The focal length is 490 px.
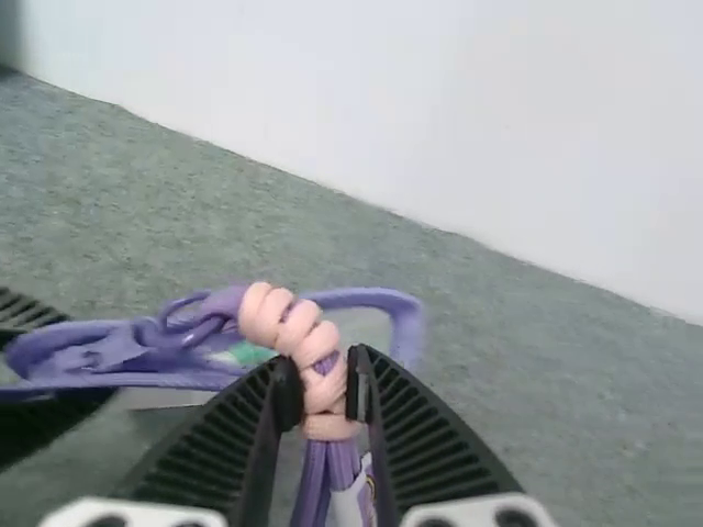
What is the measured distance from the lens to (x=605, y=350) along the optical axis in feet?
1.56

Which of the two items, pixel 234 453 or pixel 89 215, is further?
pixel 89 215

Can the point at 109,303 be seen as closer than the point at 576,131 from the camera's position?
Yes

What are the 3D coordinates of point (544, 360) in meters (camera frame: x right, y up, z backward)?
(0.160, -0.085, -0.436)

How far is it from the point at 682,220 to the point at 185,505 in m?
0.58

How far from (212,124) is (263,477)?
0.51 metres

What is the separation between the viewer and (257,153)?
0.55 m

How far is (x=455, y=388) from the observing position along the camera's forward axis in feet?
1.25

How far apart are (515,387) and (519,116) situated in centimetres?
26.2

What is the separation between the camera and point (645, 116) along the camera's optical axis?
467 mm

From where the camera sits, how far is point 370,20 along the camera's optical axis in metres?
0.46

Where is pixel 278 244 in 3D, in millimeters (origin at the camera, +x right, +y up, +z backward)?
(-77, 18, -451)

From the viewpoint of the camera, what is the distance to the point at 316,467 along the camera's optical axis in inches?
5.01

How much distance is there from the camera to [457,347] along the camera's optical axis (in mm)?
417

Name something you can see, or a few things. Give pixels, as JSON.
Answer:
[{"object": "pink twisted cord", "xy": [290, 325]}]

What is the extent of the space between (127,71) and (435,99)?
1.052 ft

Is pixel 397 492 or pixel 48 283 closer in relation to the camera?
pixel 397 492

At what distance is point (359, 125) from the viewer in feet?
1.71
